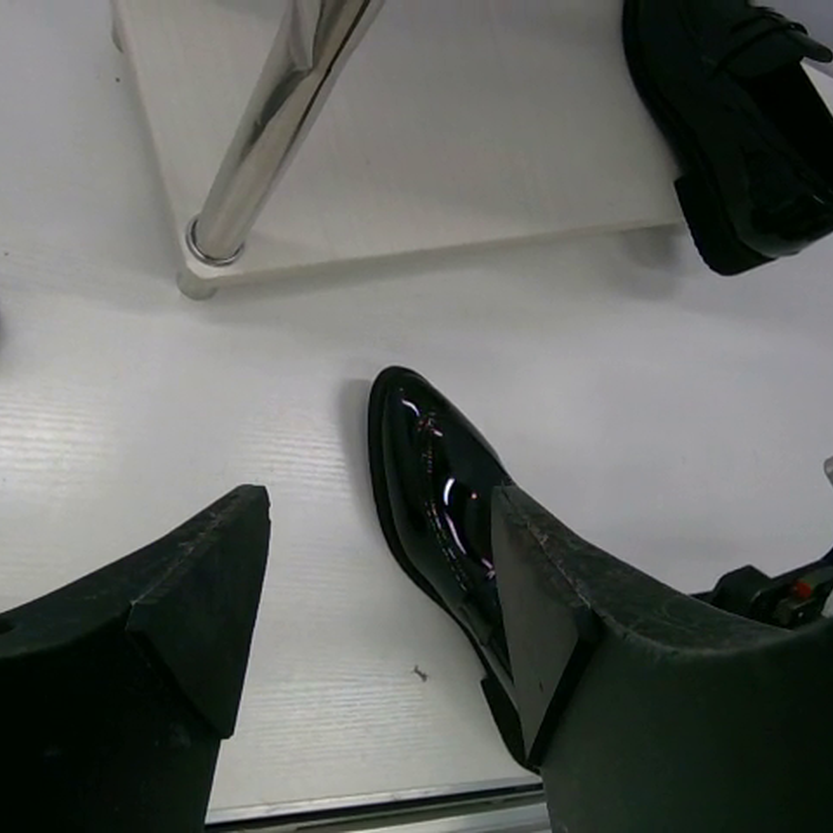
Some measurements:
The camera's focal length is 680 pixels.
If something moved straight from the lens to each object at the same pace, which trip, to the silver leg at pixel (321, 33) or the glossy black loafer at pixel (438, 472), would be quicker?
a. the silver leg
b. the glossy black loafer
Answer: a.
If the camera were focused on the glossy black loafer at pixel (438, 472), would switching to the silver leg at pixel (321, 33) mean focusing farther away?
a. yes
b. no
Answer: b.
